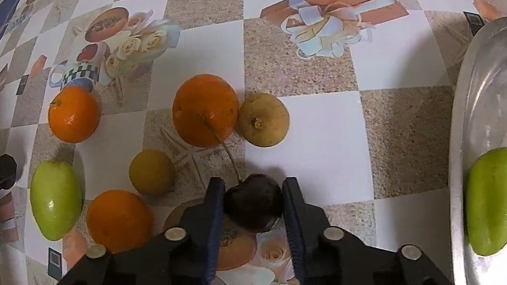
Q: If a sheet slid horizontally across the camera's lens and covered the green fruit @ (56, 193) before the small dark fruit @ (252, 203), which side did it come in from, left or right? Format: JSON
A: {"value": "left"}
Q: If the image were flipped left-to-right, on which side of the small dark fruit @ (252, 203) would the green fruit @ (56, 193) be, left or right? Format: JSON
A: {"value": "right"}
